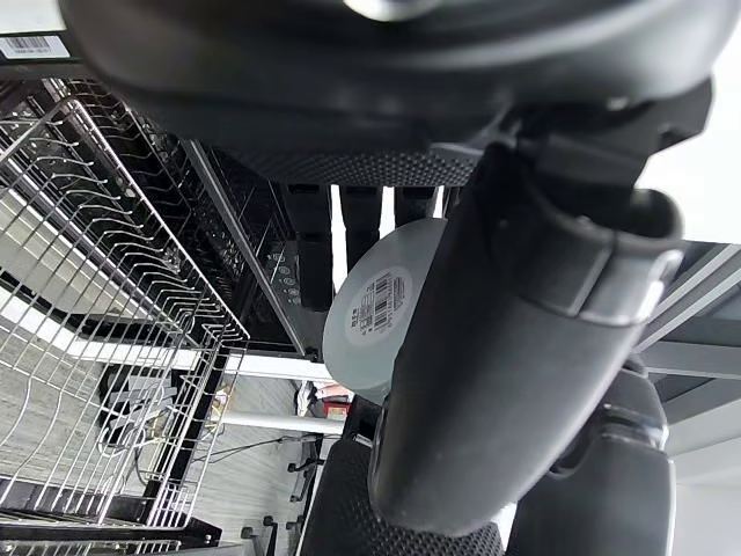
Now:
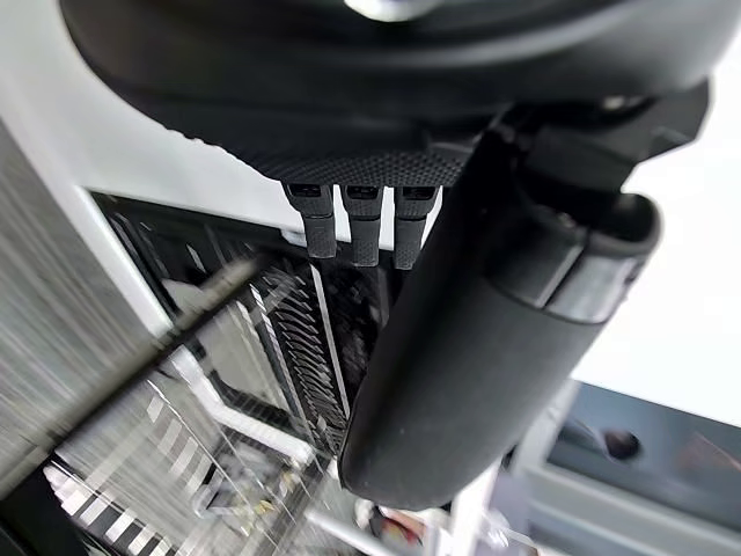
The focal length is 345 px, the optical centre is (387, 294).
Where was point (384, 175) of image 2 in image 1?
on the gripper
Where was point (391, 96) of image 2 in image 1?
on the gripper
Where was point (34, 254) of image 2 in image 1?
out of view
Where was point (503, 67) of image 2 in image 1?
on the gripper
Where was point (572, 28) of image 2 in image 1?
on the gripper
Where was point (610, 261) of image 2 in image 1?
on the gripper
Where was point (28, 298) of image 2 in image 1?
out of view
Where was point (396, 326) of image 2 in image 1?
on the gripper
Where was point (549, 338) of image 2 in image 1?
on the gripper
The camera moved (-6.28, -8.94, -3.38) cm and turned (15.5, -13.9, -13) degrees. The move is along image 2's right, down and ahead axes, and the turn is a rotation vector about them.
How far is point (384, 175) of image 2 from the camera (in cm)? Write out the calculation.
Same point in image 1: it moves with the camera, so can't triangulate
Depth: about 8.9 cm
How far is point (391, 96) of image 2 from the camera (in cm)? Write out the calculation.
Same point in image 1: it moves with the camera, so can't triangulate
Depth: about 4.2 cm
